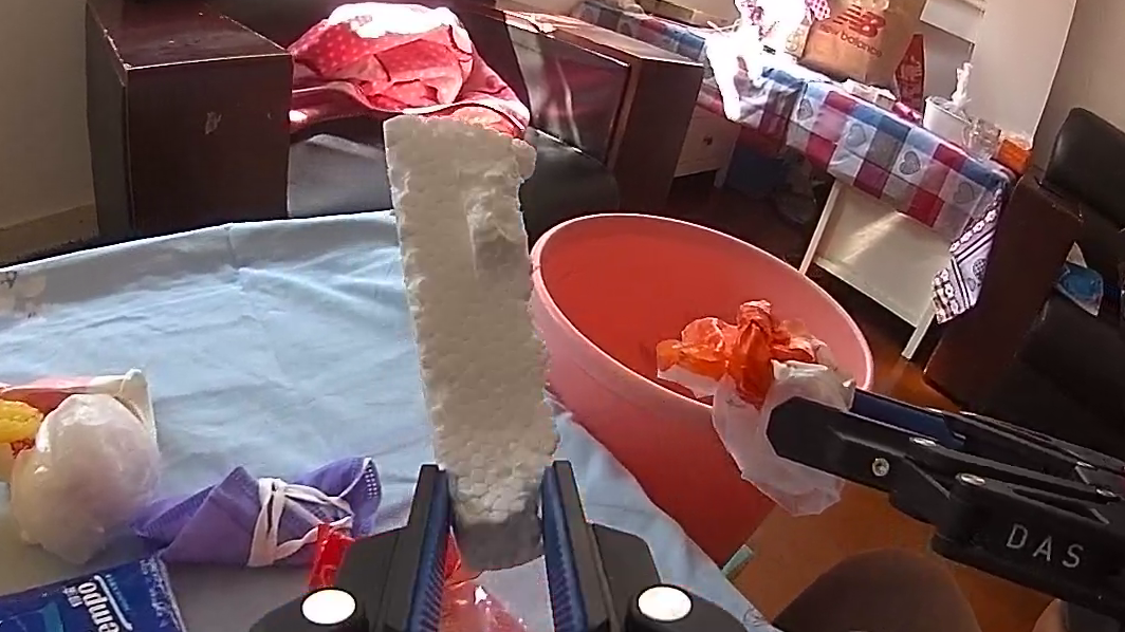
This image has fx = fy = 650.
In image terms, the vertical direction the white bag ball must move to reach the pink bucket at pixel (610, 281) is up.
Which way the purple mask moves to reach the white bag ball, left or right in the image: left.
Left/right direction to push the pink bucket at pixel (610, 281) to the purple mask: left.
